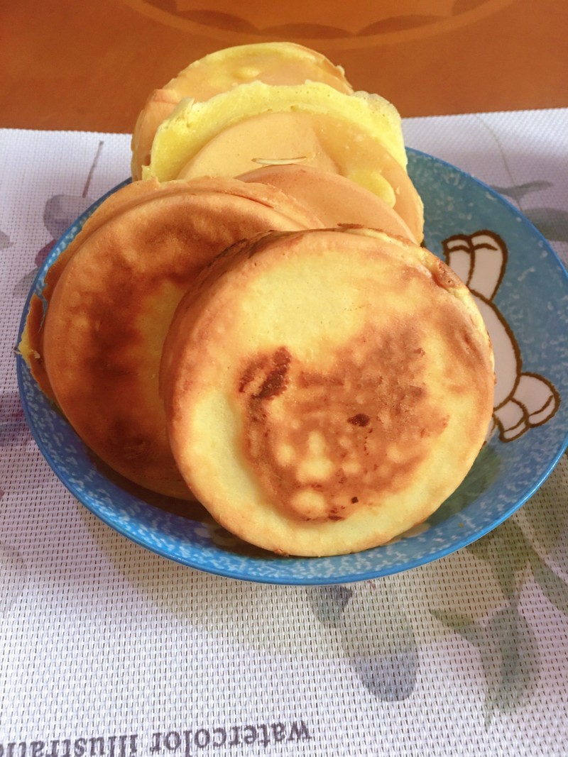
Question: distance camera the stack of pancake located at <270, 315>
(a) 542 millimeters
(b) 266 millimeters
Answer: b

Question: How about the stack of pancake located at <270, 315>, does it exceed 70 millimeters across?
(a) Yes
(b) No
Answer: a

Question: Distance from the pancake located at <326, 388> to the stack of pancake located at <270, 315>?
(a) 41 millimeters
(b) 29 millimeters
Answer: b

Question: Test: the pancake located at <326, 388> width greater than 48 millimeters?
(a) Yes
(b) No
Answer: a

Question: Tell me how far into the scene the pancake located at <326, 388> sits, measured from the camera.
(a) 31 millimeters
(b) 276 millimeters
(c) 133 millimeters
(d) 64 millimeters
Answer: b

